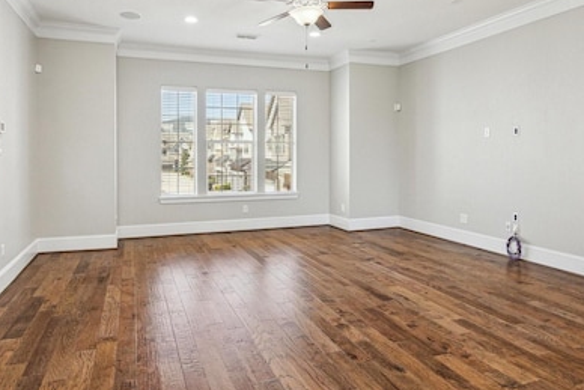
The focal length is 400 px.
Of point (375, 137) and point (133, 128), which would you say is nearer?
point (133, 128)

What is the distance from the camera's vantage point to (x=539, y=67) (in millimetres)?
4588

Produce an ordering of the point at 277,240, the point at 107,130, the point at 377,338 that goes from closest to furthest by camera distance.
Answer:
the point at 377,338 < the point at 107,130 < the point at 277,240

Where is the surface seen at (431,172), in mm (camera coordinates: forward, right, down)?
(6186, 2037, -375)

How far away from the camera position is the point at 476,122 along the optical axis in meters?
5.40

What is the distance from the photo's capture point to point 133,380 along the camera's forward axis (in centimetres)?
219

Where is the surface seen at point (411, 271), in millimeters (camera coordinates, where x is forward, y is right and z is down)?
(4402, 1212, 770)

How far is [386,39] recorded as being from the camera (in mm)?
5721

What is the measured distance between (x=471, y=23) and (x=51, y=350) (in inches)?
220

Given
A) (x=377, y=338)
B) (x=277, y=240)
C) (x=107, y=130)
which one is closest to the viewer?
(x=377, y=338)

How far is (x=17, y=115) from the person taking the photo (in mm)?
3795

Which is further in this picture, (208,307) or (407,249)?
(407,249)

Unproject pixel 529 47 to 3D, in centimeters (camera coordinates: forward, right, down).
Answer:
(467, 266, -170)

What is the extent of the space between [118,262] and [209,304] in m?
1.74

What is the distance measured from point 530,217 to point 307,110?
347 cm

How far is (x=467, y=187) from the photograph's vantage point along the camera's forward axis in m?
5.61

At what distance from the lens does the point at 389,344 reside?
9.09ft

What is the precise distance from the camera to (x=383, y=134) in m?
6.63

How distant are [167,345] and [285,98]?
16.0ft

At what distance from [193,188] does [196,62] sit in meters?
1.98

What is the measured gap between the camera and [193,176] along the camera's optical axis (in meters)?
6.09

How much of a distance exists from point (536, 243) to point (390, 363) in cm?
316
